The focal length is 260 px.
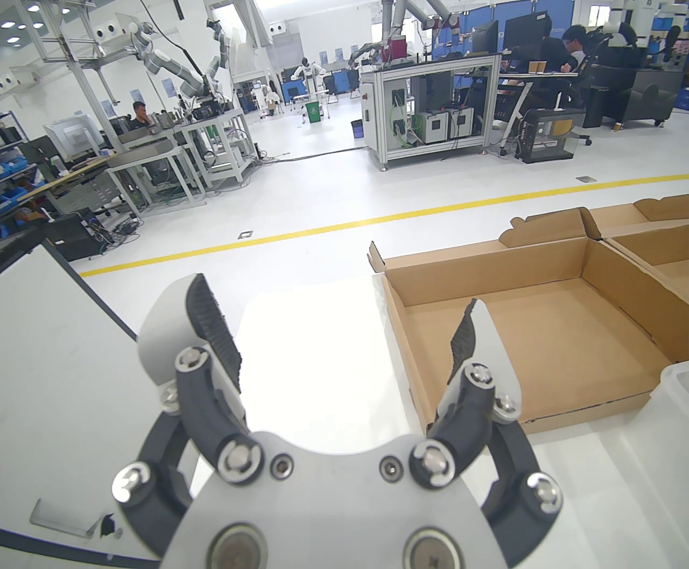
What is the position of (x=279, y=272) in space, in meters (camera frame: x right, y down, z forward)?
(-0.392, -0.107, 1.789)

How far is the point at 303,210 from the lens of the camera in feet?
8.183

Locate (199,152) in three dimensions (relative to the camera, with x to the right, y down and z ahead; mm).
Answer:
(-1797, -1784, 3306)

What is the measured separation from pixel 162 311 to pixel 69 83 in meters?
5.634

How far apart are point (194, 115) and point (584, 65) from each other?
4554mm

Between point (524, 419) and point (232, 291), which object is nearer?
point (524, 419)

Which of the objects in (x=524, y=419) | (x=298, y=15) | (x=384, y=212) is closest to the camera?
(x=524, y=419)

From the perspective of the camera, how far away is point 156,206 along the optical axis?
3.461m

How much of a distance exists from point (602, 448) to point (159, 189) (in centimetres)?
475.0

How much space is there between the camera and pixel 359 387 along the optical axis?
32.9 cm

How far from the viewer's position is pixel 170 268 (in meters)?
2.113

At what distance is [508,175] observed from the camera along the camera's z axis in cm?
229.2

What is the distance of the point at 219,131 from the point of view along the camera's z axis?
10.101ft

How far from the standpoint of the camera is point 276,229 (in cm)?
229.6

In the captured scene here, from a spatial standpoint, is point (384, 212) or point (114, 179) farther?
point (114, 179)

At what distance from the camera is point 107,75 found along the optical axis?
3592 mm

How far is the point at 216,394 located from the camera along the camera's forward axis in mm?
75

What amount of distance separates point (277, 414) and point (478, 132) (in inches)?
143.96

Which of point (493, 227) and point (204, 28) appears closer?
point (493, 227)

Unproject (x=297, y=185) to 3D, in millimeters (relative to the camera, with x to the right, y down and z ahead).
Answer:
(-445, -1217, 3025)

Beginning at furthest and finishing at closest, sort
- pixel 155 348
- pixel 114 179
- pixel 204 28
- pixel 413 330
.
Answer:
pixel 204 28 → pixel 114 179 → pixel 413 330 → pixel 155 348

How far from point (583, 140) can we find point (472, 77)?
58.85 inches

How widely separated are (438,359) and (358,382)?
0.107 m
